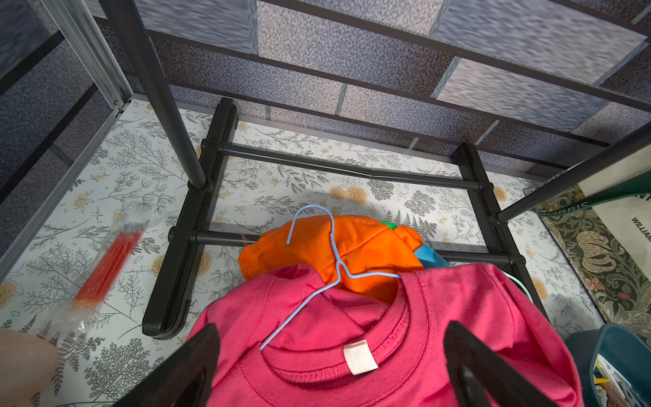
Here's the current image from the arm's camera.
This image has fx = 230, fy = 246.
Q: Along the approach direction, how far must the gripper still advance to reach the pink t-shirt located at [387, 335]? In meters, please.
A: approx. 0.083 meters
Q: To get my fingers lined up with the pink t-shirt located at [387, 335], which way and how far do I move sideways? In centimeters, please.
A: right 5.7 centimeters
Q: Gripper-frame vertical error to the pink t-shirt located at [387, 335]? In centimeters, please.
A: down 12.2 centimeters
